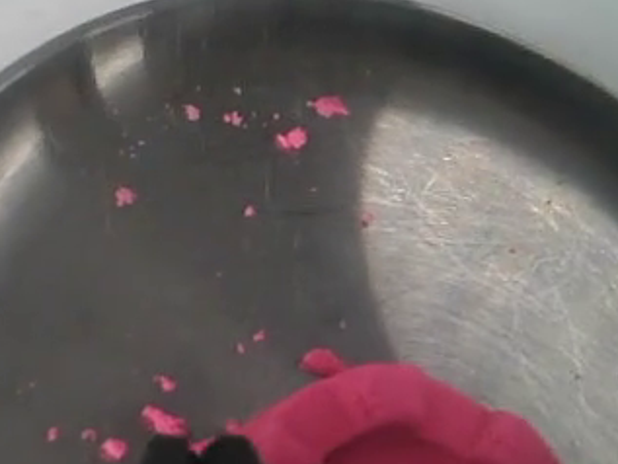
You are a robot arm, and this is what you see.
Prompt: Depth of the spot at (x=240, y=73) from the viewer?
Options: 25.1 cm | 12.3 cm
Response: 25.1 cm

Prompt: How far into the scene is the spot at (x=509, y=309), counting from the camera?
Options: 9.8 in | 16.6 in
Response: 9.8 in

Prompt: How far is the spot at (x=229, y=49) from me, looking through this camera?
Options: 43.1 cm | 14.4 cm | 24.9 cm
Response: 24.9 cm

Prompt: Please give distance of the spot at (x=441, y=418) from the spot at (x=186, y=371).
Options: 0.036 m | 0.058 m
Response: 0.058 m

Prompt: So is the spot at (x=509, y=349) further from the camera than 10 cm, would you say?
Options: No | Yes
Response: Yes

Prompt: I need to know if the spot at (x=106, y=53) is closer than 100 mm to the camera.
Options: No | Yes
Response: No

